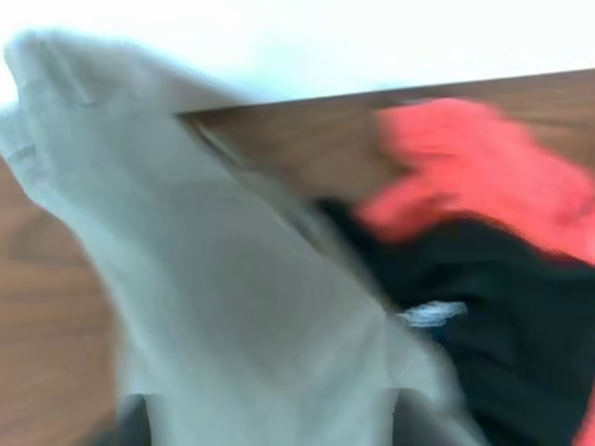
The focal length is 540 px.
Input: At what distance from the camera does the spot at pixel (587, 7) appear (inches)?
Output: 16.5 inches
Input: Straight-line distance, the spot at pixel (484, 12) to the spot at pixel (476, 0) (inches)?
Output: 0.8 inches
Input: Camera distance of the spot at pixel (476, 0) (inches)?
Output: 14.9 inches
